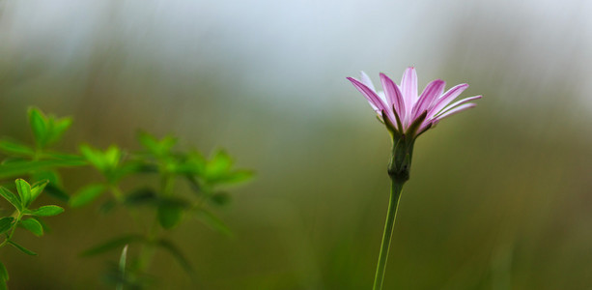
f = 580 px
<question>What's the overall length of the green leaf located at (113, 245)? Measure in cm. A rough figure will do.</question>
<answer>About 2 centimetres</answer>
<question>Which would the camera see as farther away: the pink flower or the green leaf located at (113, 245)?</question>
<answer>The green leaf</answer>
